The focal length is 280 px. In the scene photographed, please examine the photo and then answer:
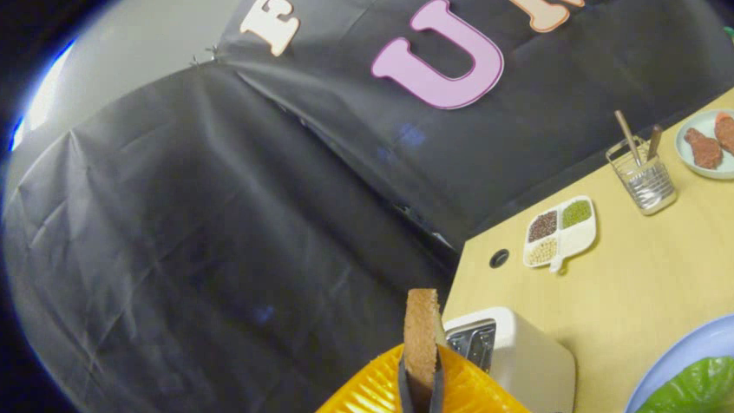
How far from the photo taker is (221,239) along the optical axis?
610 millimetres

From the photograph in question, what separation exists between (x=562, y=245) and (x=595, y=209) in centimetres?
12.1

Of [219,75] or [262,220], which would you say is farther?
[219,75]

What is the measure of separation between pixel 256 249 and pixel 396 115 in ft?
1.88

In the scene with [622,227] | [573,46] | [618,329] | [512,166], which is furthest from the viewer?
[512,166]

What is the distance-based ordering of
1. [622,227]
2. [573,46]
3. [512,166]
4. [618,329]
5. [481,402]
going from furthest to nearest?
[512,166]
[573,46]
[622,227]
[618,329]
[481,402]

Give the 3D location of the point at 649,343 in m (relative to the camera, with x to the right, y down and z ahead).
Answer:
(0.314, 0.172, 0.161)

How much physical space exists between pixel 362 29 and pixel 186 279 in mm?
858

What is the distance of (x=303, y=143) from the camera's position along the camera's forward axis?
2.880 ft

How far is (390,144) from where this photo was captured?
0.88 m

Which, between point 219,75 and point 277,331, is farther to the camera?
point 219,75

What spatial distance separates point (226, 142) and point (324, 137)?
12.97 inches

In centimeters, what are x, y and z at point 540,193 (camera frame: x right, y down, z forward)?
(49.0, -5.4, 70.4)

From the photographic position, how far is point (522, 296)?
43.0 centimetres

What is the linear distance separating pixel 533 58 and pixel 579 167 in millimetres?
363

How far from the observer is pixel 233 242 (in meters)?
0.62

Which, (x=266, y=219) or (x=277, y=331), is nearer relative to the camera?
(x=277, y=331)

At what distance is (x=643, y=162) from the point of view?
271mm

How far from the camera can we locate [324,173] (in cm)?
84.8

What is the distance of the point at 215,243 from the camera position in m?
0.60

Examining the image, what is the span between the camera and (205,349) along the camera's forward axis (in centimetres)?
44.9

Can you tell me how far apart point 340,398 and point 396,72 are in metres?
0.84

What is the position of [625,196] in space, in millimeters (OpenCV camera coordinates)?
(476, -41, 370)
